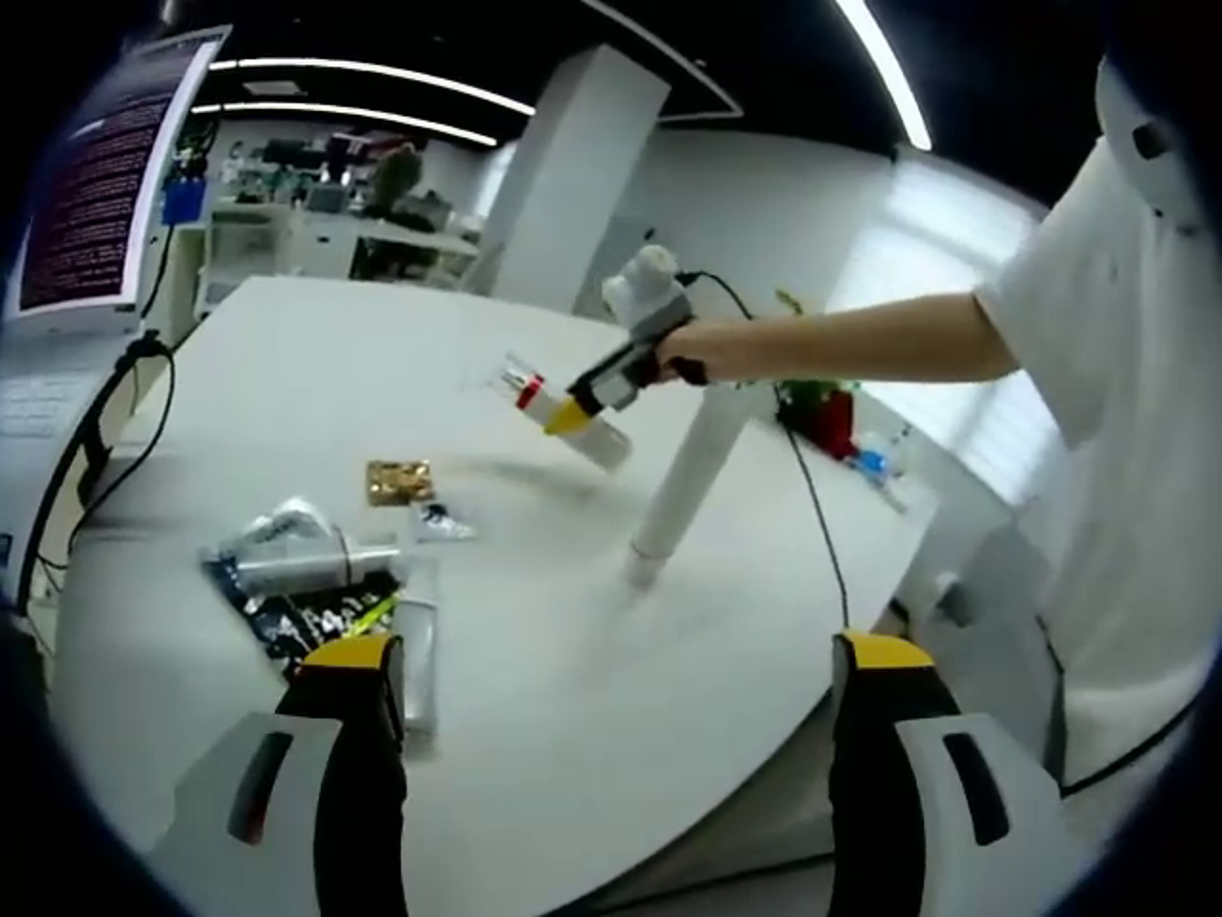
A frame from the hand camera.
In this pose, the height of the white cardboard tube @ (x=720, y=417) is 7.1 inches.
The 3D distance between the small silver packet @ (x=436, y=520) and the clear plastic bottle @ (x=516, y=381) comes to 6.3 inches.
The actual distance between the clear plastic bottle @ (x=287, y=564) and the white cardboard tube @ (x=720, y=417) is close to 12.5 inches.
